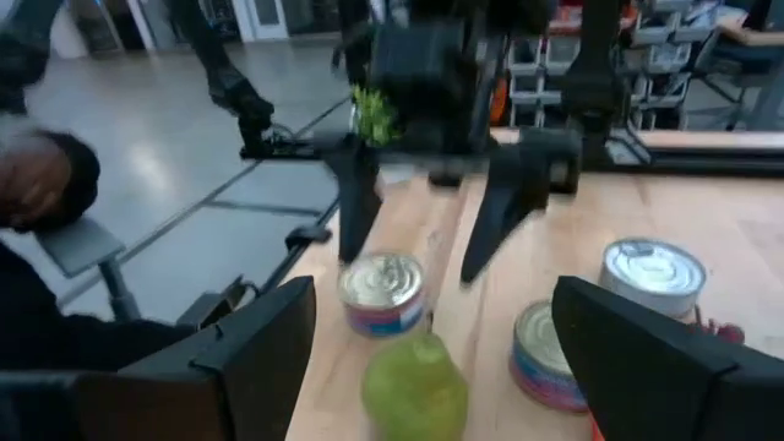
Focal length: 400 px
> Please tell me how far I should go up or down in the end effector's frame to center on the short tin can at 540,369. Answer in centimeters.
down by 15cm
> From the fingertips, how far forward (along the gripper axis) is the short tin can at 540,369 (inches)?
6in
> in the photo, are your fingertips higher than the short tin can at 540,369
yes
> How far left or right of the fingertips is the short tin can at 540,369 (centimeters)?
right by 10cm
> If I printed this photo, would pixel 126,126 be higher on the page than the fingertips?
yes
